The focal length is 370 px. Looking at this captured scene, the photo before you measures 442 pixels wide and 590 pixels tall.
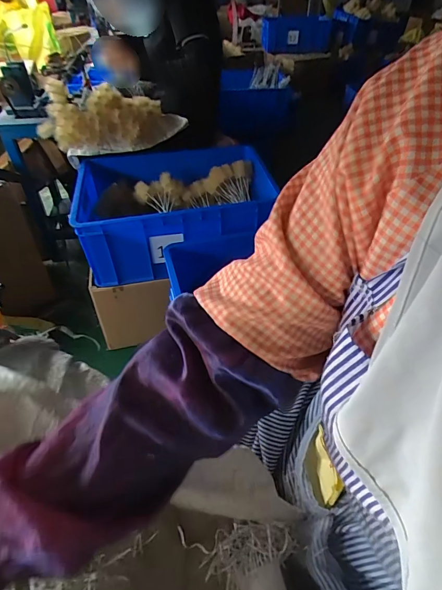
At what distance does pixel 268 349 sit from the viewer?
0.878ft

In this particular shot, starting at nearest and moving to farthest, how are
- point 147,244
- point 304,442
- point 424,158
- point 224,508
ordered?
point 424,158, point 224,508, point 304,442, point 147,244

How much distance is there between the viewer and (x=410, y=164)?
189 mm

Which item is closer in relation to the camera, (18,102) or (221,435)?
(221,435)

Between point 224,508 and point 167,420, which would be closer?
point 167,420

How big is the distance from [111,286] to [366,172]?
42.86 inches

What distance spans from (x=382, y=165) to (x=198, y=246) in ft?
2.856

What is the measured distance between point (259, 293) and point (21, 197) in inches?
62.13

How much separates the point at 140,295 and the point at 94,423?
984mm

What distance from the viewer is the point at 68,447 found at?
10.63 inches

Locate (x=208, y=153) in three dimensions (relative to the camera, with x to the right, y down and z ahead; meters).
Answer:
(-0.049, -0.540, 1.394)

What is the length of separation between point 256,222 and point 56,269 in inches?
40.38

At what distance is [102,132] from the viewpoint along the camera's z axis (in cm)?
112.9

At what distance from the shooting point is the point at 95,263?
1.122 metres

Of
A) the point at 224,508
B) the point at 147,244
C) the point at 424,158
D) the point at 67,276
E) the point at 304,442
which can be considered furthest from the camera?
the point at 67,276

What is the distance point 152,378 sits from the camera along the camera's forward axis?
27.6cm

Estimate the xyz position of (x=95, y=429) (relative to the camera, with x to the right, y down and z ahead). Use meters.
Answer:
(-0.092, 0.099, 0.269)

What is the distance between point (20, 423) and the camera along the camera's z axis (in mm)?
318

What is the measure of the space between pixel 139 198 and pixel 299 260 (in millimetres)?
1112

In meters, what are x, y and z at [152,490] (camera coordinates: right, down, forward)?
(-0.055, 0.157, 0.296)

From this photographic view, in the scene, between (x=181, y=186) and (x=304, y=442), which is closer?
(x=304, y=442)

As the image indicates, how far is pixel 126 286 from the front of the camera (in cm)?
118.9

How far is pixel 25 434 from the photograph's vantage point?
31.9cm
